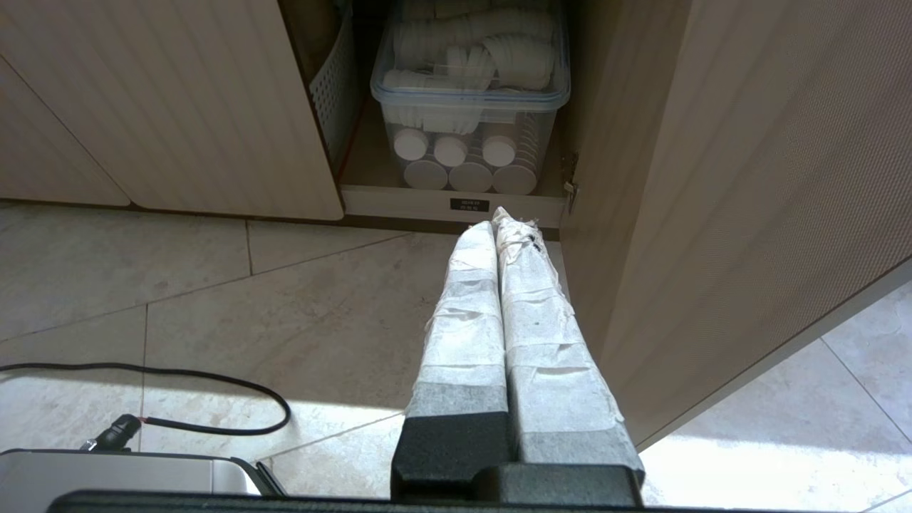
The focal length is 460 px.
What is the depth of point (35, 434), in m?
0.706
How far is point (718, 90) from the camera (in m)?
0.340
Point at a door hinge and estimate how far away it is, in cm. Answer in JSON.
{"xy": [568, 161], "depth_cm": 78.2}
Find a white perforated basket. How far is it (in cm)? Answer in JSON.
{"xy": [333, 84], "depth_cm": 81.9}
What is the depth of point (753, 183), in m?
0.300
